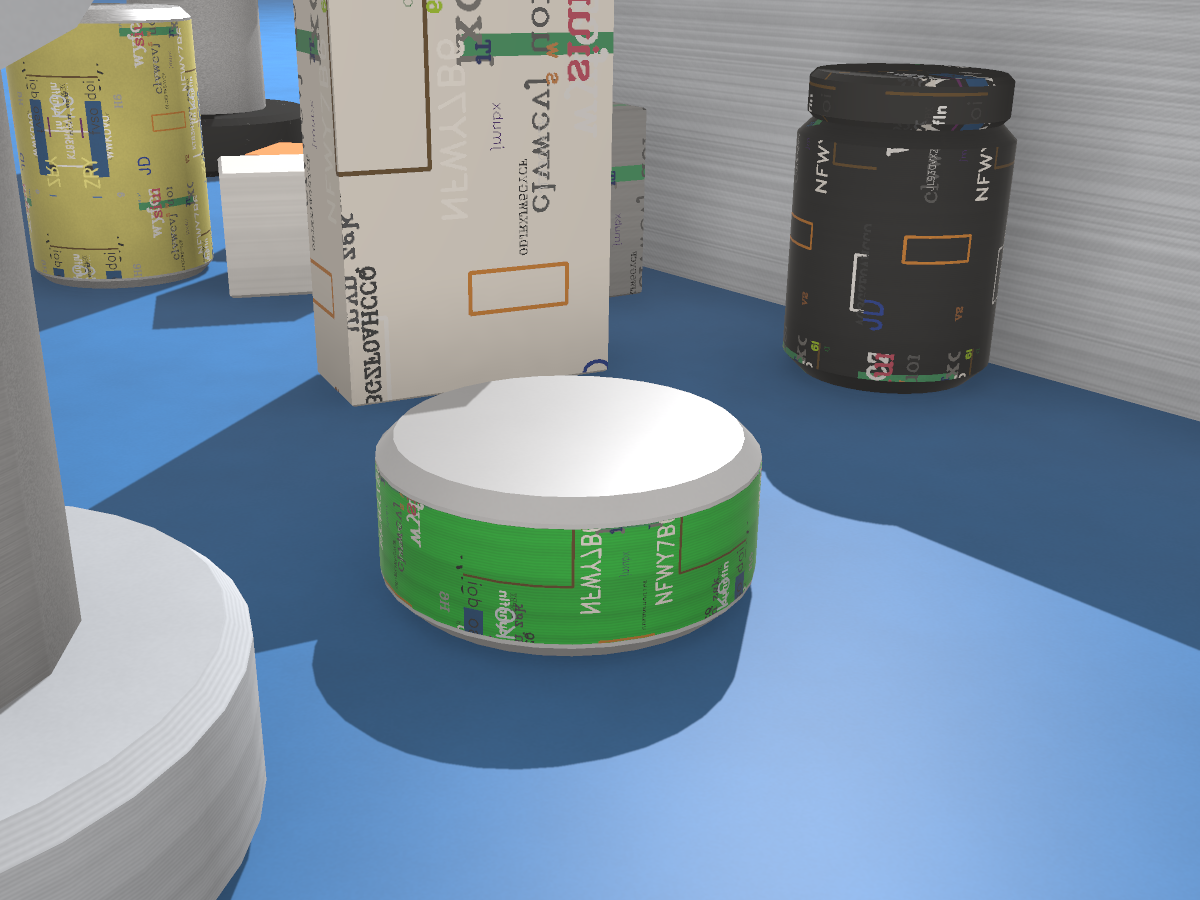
If you stretched a string from the cube at pixel (265, 225) straight to the can at pixel (114, 150), how long would it be (cm)? Round it. Measured point to point, the cube at pixel (265, 225) and the can at pixel (114, 150) are 7 cm apart.
In this picture, how far from the camera is the can at pixel (114, 150) (cm)? Round it. Looking through the camera, the can at pixel (114, 150) is about 51 cm away.
How much farther off is the cube at pixel (265, 225) than point (503, 760) (cm)? Round it. The cube at pixel (265, 225) is farther from the camera than point (503, 760) by 29 cm.
What margin of depth does point (270, 88) have over point (380, 3) (cm)? Round it. The camera's distance to point (270, 88) is greater than its distance to point (380, 3) by 95 cm.
Report the depth value at the jar at pixel (898, 225). Measure in cm. Round it. The distance between the lens and the jar at pixel (898, 225) is 40 cm.
Would point (941, 65) be more than 30 cm from the camera in this shot? (Y/N) Y.
Which of point (439, 874) or point (381, 257) is the shorter distance from the camera? Point (439, 874) and point (381, 257) differ in depth, and the closer of them is point (439, 874).
distance camera point (1138, 293)
Measure in cm. Round it. The depth of point (1138, 293) is 41 cm.
